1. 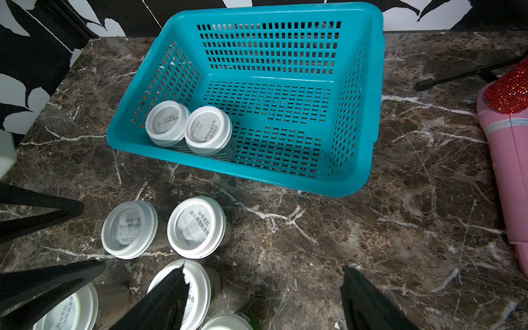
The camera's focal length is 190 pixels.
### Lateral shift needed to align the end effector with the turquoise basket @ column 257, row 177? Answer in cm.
left 0.5

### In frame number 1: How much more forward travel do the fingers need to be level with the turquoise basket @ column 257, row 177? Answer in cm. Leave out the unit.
11.3

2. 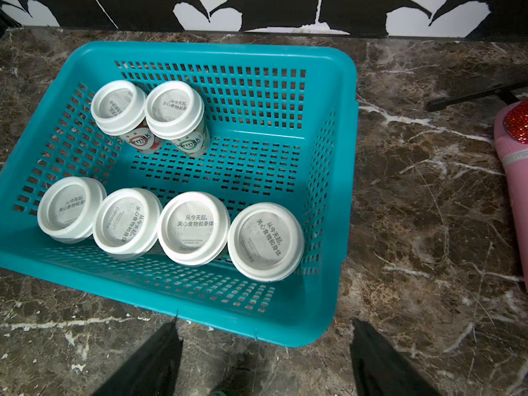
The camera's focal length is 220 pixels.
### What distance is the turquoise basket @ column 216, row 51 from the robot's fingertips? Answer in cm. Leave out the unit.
27.0

